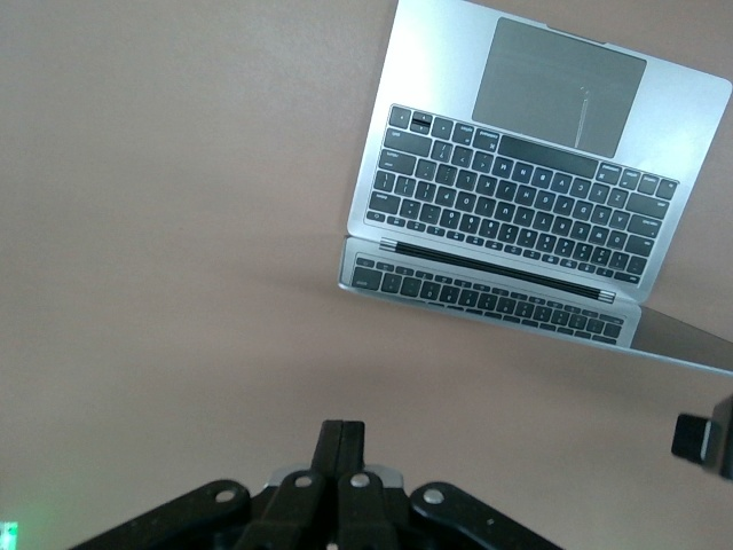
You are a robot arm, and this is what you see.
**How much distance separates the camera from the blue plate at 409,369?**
blue plate not visible

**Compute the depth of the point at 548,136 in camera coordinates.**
38.9 centimetres

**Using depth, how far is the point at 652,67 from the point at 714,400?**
34.3 centimetres

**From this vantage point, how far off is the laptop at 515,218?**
40.7 centimetres

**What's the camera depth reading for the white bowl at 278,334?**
can't see any white bowl

